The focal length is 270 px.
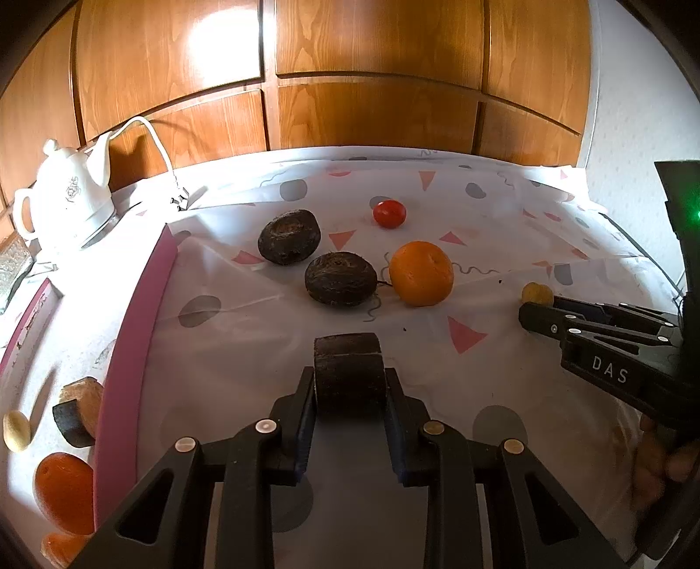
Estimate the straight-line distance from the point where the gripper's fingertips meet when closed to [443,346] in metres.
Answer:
0.06

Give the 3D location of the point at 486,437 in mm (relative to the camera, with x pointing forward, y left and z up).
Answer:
(100, -63, -60)

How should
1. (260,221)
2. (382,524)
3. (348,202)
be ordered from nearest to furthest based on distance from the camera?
(382,524), (260,221), (348,202)

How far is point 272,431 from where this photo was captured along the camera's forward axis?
0.07m

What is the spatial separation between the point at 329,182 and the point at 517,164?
0.47 m

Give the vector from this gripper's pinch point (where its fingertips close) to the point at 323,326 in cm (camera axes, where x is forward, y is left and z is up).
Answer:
(1.7, 1.3, 2.3)

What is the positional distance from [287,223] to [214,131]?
314mm

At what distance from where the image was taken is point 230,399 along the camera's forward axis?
11.2 cm

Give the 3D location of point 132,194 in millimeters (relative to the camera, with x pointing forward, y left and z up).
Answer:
(318, 364, 187)

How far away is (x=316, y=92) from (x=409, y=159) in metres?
0.19

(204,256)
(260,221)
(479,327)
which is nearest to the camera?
(479,327)

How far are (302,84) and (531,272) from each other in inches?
16.16

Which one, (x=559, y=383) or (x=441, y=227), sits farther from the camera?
(x=441, y=227)

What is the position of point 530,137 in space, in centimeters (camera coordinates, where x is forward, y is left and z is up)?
(40.5, -40.8, 37.3)

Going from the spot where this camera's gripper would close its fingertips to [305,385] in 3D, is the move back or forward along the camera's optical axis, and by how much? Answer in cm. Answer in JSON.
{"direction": "back", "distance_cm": 2.9}

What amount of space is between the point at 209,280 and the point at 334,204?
6.16 inches

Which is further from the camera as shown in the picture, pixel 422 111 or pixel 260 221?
pixel 422 111

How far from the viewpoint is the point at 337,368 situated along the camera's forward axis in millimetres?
98

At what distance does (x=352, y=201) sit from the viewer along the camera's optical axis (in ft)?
0.90

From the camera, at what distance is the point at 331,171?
34.6 centimetres

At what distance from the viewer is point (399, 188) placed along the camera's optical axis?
0.29 meters

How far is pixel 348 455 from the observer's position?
9.6 cm

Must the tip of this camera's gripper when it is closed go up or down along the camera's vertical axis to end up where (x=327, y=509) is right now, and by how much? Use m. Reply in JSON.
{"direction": "down", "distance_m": 0.042}

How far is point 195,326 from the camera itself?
0.468 ft

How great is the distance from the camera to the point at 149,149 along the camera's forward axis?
30.8 cm

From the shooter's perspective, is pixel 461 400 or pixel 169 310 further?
pixel 169 310

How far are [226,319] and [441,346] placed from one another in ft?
0.41
